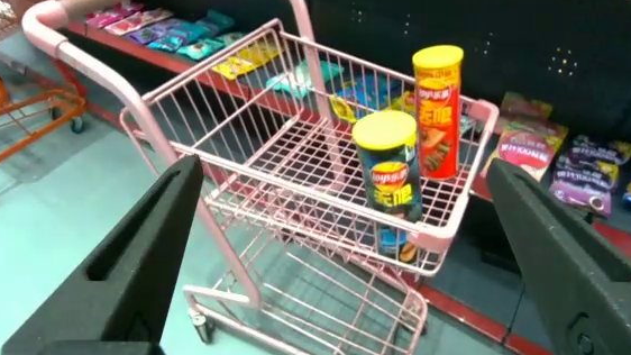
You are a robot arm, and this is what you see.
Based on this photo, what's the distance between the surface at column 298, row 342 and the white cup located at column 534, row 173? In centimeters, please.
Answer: no white cup in view
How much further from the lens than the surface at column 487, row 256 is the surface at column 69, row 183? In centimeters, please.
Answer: 52.5
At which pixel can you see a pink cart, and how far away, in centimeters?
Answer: column 45, row 23, 47.2 cm
